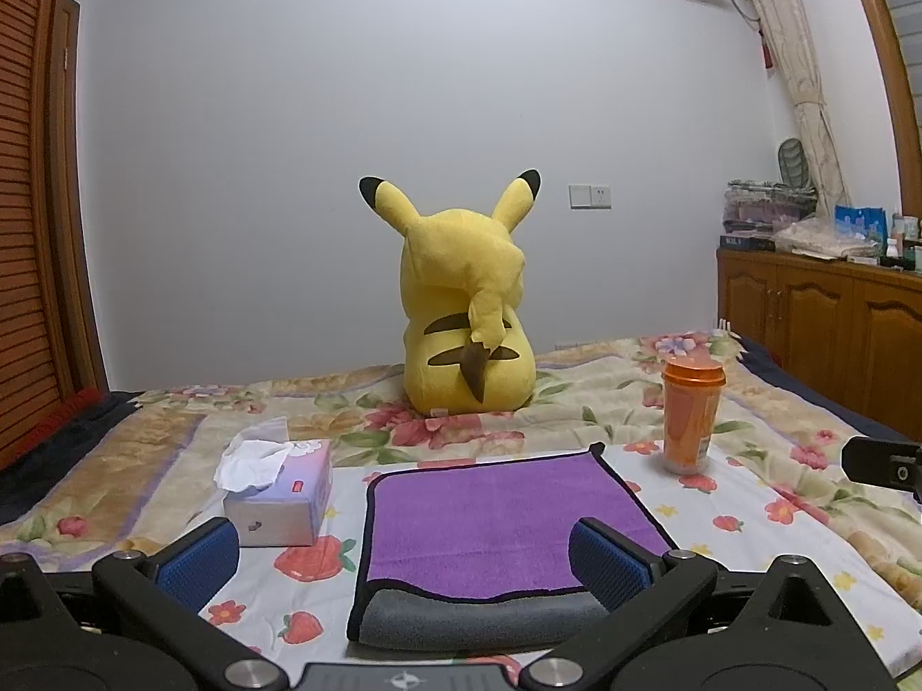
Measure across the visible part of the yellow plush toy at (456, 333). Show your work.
Real size ~ 34.7 cm
Edge pixels: (451, 210), (460, 413)
Size in pixels = sqrt((460 - 451)**2 + (413 - 210)**2) = 203 px
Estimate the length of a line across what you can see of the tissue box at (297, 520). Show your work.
Real size ~ 7.3 cm
Edge pixels: (276, 479), (310, 545)
Size in pixels = sqrt((310 - 276)**2 + (545 - 479)**2) = 74 px
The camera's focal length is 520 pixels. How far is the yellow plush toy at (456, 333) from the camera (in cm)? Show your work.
Distance from the camera = focal length * real size / size in pixels = 520 * 34.7 / 203 = 88.9 cm
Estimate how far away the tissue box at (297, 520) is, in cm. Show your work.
Distance from the camera = focal length * real size / size in pixels = 520 * 7.3 / 74 = 51.3 cm
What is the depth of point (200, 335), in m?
1.834
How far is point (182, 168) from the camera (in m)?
1.631
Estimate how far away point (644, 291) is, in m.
1.855
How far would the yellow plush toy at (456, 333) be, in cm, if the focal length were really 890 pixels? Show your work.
Distance from the camera = focal length * real size / size in pixels = 890 * 34.7 / 203 = 152.1 cm
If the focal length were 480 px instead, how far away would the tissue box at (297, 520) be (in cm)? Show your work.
Distance from the camera = focal length * real size / size in pixels = 480 * 7.3 / 74 = 47.4 cm
